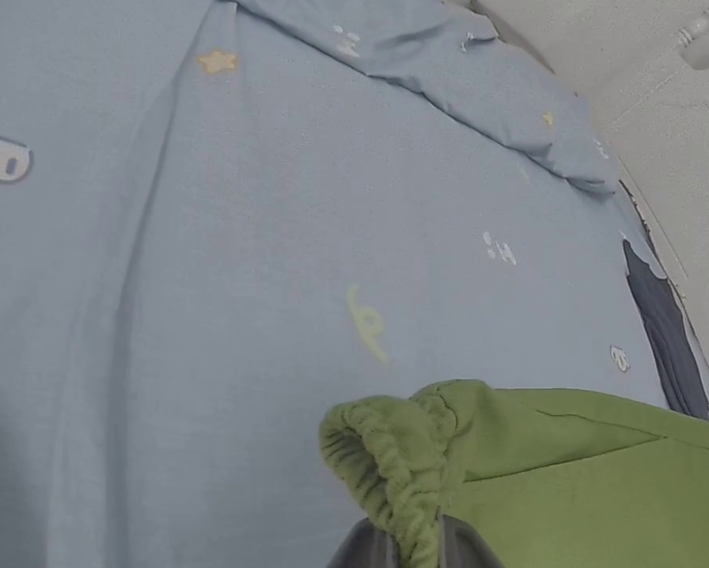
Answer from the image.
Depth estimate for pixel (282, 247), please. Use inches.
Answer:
9.8 in
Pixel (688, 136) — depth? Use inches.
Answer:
33.1 in
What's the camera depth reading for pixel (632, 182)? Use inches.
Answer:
38.6 in
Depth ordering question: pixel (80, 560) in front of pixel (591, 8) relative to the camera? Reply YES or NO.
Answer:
YES
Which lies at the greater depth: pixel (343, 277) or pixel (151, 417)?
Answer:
pixel (343, 277)
